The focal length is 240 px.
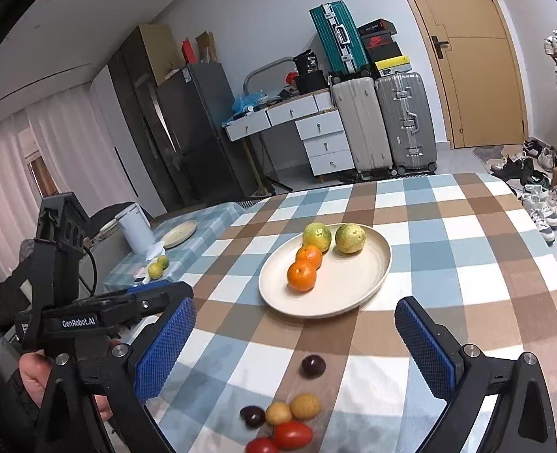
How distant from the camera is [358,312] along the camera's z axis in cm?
27.3

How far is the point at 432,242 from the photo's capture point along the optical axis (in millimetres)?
319

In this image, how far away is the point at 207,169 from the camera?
230.4 cm

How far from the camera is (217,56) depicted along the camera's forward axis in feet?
6.835

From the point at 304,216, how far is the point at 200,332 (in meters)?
0.341

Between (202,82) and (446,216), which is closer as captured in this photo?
(446,216)

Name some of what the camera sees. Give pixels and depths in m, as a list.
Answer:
- white kettle (134, 227): 1.054 m
- empty cream plate (179, 233): 1.008 m

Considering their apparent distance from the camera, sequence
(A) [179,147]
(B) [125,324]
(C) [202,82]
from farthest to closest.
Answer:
(A) [179,147]
(C) [202,82]
(B) [125,324]

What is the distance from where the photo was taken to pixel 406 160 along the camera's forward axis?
1.554 metres

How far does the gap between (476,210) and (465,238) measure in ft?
0.307

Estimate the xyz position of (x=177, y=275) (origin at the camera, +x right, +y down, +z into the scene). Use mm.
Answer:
(-356, 167, 784)

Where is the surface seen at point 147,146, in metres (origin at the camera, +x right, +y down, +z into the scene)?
(-1.617, -0.976, 2.557)

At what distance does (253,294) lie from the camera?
1.245 ft

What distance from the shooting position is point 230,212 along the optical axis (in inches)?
44.05

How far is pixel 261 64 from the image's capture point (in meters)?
2.000

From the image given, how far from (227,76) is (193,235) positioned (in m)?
2.033

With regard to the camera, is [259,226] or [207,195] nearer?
[259,226]

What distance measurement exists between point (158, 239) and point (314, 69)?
1.564m
